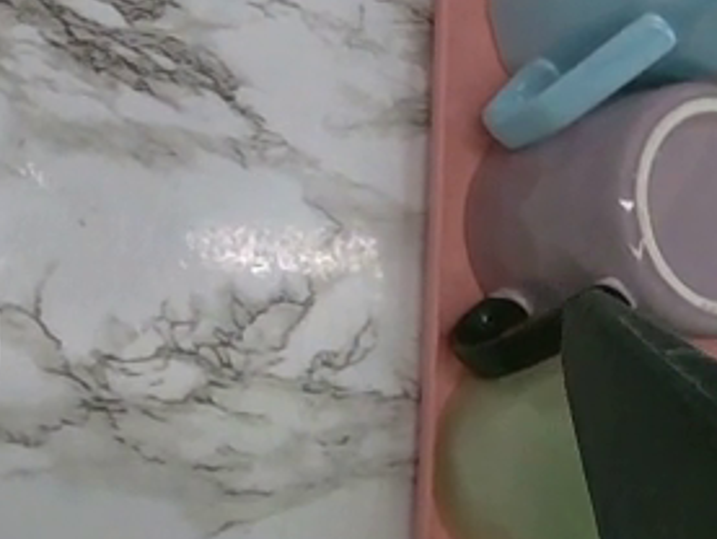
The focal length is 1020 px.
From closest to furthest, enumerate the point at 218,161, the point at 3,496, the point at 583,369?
the point at 583,369, the point at 3,496, the point at 218,161

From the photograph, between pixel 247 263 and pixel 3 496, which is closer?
pixel 3 496

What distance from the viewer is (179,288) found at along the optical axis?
1.126 ft

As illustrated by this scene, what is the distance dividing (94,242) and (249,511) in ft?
0.344

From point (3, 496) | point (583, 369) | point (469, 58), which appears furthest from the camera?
point (469, 58)

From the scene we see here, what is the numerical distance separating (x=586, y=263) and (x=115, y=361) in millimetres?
156

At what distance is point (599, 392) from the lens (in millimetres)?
135

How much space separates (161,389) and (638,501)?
24.0 cm

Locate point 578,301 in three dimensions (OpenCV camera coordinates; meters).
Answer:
(0.031, 0.004, 0.148)

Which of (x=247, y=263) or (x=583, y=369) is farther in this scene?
(x=247, y=263)

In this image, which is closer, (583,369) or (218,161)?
(583,369)

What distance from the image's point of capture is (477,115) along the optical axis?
38.9 centimetres

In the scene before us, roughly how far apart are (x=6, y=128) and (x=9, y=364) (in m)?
0.076

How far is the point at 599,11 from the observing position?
0.342 m

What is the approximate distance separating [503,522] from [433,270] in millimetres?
90

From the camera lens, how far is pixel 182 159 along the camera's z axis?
345 millimetres

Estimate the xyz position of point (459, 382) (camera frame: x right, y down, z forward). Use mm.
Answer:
(37, 40, 378)

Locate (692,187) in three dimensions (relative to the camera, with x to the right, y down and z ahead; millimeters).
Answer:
(105, -26, 323)

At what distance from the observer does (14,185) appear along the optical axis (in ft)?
1.057

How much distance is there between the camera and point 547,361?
0.339 metres

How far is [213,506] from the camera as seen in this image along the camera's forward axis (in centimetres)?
34.4

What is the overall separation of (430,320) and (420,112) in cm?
7.9

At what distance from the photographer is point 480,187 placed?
1.249 feet
